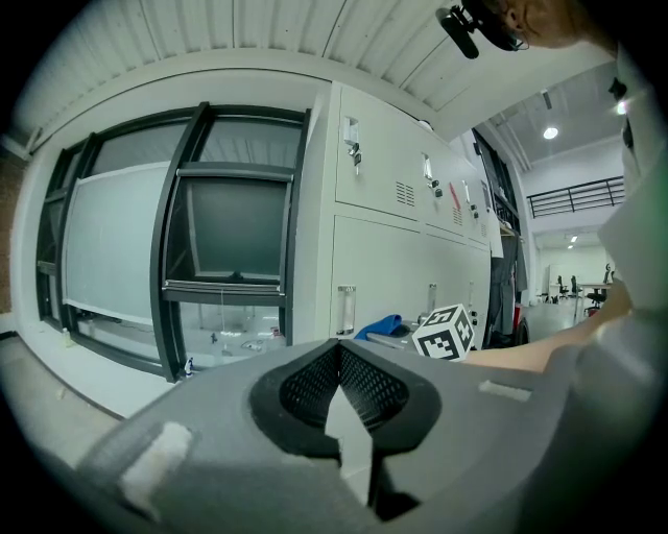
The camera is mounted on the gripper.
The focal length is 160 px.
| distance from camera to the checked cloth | Not in this picture. |
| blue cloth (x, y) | <377, 325> |
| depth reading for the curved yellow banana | Not in this picture. |
